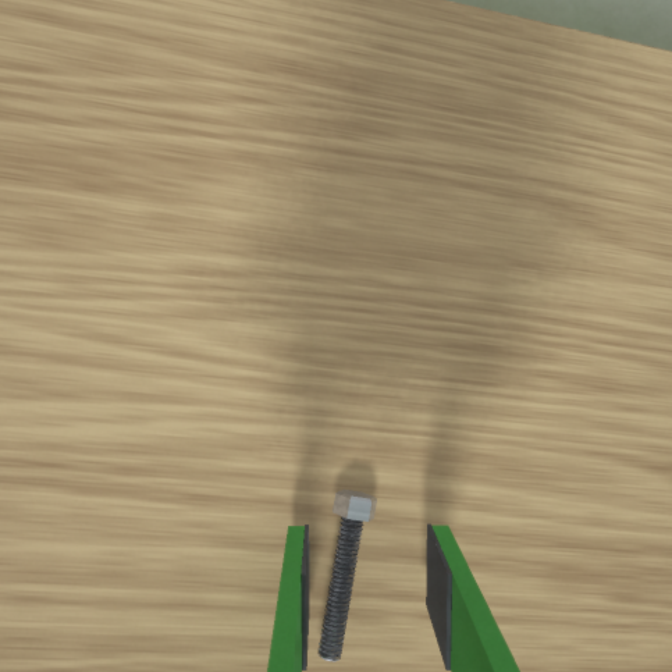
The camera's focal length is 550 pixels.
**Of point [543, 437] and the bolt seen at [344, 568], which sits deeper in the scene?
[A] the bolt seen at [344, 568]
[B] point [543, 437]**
B

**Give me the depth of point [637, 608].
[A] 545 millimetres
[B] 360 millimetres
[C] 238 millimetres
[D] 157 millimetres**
D

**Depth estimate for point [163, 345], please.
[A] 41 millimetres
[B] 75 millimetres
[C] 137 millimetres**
C

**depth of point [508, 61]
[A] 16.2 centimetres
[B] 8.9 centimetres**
A

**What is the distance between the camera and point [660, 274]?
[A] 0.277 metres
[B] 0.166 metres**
B

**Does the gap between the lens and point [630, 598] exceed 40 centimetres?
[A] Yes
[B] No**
B

